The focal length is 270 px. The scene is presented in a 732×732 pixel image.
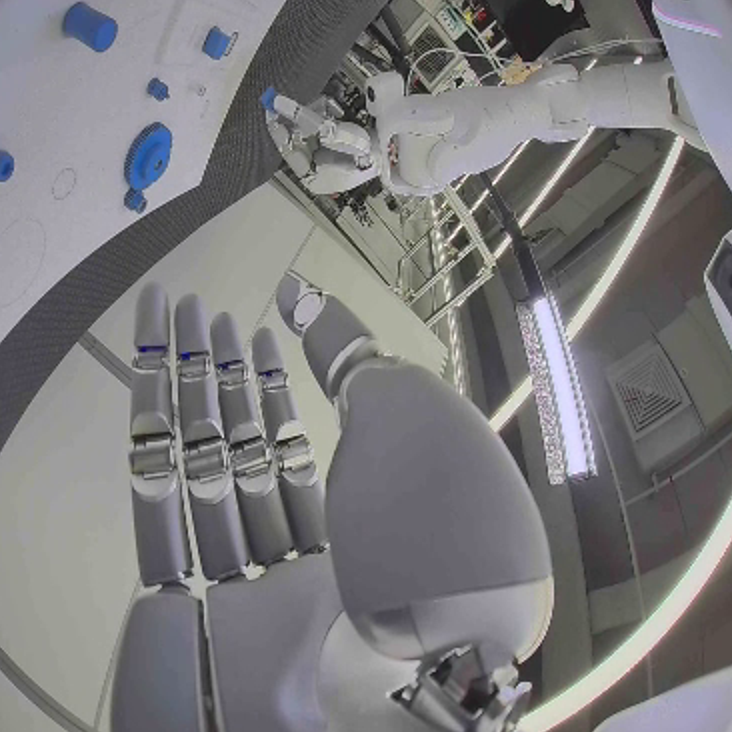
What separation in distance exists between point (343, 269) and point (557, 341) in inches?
36.18

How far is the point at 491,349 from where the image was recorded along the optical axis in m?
2.253

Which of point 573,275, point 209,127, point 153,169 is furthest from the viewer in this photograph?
point 573,275

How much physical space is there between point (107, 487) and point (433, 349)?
155.9cm

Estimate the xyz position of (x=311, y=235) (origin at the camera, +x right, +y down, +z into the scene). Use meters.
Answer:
(-0.245, -0.483, 1.175)

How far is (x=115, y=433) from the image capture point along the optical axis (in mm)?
777

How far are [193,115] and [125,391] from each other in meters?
1.020

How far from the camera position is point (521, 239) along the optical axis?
0.647m

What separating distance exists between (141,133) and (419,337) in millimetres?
1246

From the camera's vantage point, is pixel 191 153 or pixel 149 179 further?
pixel 191 153

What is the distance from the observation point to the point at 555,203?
8.493 ft

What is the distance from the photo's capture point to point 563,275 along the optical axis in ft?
7.403

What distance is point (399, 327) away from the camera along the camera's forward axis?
1289 millimetres

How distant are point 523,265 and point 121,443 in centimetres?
147.3

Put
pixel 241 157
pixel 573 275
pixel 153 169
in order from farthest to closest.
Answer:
pixel 573 275 → pixel 241 157 → pixel 153 169

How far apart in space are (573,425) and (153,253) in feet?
2.751

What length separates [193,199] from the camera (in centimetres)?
38.1

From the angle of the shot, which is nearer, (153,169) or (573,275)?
(153,169)

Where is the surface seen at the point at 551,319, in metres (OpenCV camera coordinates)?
(0.446, -0.096, 0.569)

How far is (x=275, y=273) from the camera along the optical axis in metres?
1.132

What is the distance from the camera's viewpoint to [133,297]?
877mm

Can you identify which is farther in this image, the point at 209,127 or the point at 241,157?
the point at 241,157

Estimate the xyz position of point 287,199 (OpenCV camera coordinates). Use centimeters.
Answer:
(-34.5, -60.9, 111.1)
